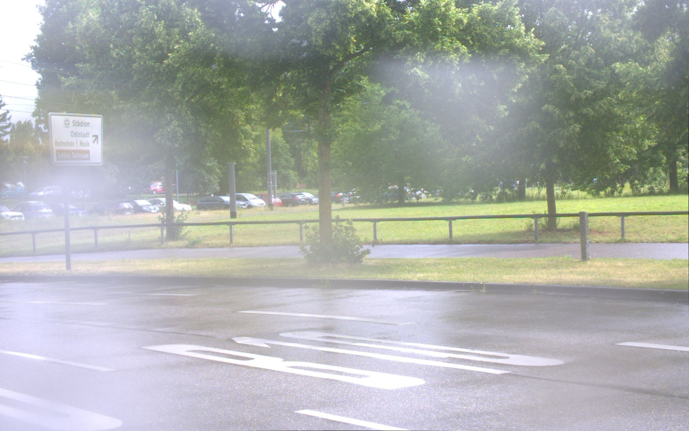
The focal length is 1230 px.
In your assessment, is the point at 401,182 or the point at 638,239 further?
the point at 401,182

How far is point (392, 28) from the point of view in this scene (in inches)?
936

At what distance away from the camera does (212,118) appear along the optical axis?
121 ft

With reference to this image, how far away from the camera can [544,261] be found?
930 inches

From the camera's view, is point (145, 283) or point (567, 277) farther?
point (145, 283)

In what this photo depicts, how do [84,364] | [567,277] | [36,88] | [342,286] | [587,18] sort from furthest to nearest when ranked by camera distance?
[587,18] > [36,88] > [342,286] > [567,277] > [84,364]

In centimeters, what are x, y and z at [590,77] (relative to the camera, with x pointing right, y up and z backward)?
(578, 310, -2862)

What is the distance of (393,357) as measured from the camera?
37.9 ft

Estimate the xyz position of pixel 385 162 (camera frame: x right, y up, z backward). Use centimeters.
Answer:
(243, 269, -6889)

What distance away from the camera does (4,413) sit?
10.1 m

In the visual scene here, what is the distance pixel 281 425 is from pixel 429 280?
12.2 m

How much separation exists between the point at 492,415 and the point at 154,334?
6514mm

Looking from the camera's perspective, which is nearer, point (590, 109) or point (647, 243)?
point (647, 243)

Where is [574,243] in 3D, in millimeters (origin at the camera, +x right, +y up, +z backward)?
(5349, -734, -28320)

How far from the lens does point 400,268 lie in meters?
23.8

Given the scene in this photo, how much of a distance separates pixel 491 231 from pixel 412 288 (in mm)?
12975

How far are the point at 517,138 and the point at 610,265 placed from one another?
26.3 ft

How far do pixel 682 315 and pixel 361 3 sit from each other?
9858 mm

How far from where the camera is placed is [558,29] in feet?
95.2

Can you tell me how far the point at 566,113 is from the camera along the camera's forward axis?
28.4 m

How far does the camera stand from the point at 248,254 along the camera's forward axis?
99.5ft

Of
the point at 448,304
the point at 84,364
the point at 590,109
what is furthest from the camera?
the point at 590,109

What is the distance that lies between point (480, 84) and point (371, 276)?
5.49m
